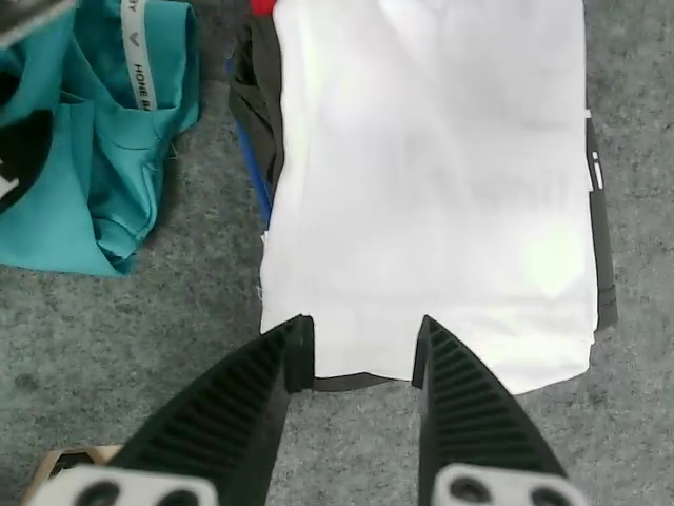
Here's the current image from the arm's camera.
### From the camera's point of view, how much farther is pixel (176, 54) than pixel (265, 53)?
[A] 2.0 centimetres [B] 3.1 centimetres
B

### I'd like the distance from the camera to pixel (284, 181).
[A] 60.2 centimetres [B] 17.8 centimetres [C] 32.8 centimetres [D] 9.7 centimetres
B

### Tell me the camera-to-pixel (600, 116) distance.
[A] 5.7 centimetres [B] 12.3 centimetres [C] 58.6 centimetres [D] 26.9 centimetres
D

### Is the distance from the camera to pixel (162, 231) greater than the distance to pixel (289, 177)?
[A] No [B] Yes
B

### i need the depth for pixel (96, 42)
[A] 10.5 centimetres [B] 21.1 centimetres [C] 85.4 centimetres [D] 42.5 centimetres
B

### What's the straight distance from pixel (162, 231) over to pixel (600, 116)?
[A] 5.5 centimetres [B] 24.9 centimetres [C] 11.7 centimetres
B

